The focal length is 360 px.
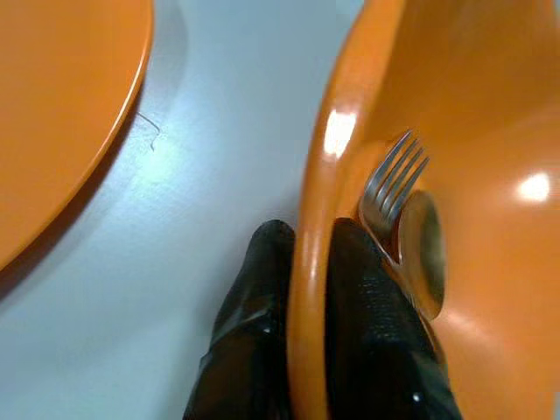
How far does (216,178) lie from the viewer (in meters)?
0.111

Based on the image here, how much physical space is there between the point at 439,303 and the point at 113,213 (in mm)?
110

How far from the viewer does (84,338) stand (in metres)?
0.089

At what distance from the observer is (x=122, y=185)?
10.1cm

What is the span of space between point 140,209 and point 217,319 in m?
0.050

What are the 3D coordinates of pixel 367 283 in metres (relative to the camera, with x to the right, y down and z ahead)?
(0.016, 0.013, 0.064)

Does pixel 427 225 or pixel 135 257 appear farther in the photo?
pixel 427 225

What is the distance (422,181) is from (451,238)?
26 mm

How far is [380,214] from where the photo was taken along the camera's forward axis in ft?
0.393

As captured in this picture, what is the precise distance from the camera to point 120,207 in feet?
0.325

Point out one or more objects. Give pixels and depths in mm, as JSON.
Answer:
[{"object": "fork", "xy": [395, 187], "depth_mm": 123}]

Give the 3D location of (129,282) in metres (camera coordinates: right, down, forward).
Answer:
(-0.040, 0.019, 0.096)

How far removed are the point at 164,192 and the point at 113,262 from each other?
23 millimetres

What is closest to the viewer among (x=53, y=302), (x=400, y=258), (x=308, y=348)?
(x=308, y=348)

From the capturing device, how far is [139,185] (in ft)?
0.336

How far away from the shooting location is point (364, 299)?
0.202ft

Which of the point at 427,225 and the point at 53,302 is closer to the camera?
the point at 53,302

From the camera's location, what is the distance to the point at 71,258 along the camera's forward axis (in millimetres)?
92
